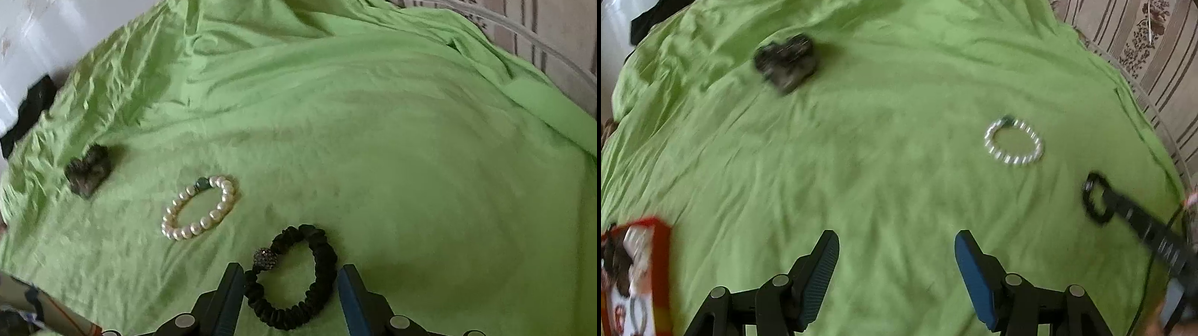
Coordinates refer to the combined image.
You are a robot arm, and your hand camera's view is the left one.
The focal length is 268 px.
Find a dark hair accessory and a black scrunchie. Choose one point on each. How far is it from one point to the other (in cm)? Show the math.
Dark hair accessory: at (88, 170), depth ≈ 34.3 cm
Black scrunchie: at (321, 270), depth ≈ 13.3 cm
Gap in the image plane ≈ 35.5 cm
Depth gap = 34.3 - 13.3 = 21.0 cm
Total distance = sqrt(gap in the image plane^2 + depth gap^2) = sqrt(35.5^2 + 21.0^2) = 41.2 cm
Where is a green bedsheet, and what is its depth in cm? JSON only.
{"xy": [381, 118], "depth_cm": 17.4}
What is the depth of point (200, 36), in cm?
31.1
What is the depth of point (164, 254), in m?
0.199
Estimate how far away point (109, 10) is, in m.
0.471
